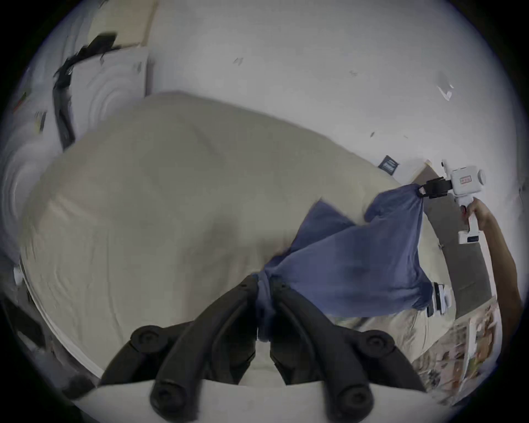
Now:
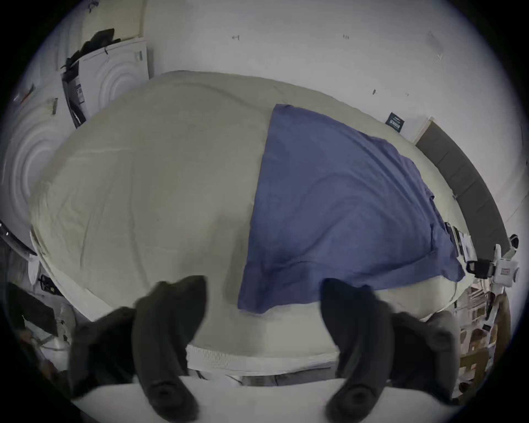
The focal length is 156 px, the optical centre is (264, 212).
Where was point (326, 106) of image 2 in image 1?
[319, 157]
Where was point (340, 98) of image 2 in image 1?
[335, 139]
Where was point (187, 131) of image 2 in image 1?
[154, 214]
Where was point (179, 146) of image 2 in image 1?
[144, 240]
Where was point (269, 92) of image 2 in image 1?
[257, 140]
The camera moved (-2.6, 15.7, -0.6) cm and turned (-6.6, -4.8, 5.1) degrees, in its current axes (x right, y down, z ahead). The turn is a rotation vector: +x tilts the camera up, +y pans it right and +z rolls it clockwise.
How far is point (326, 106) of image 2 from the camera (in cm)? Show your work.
Match in image 1: (319, 157)
Lens distortion: too large to triangulate
Depth by eye ≈ 56.8 cm
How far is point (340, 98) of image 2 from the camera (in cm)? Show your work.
Match in image 1: (335, 139)
Lens distortion: too large to triangulate
Depth by eye ≈ 81.0 cm
